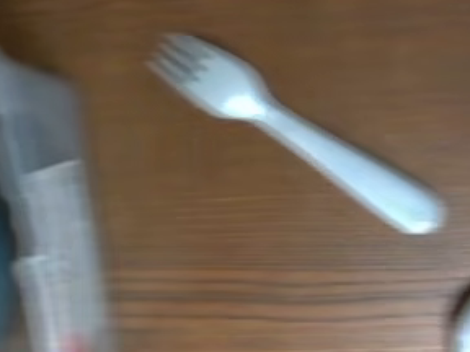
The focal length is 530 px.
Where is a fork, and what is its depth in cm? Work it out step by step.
Position in the image: (208, 75)
Opposite edges: (159, 46), (442, 219)
Span in the image = √((442 - 159)² + (219 - 46)²) = 332 px
Physical span ≈ 16.5 cm
Distance from the camera = focal length · physical span / span in the image = 530 · 16.5 / 332 = 26.3 cm
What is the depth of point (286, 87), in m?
0.260
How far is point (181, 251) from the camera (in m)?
0.283
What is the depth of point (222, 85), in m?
0.253
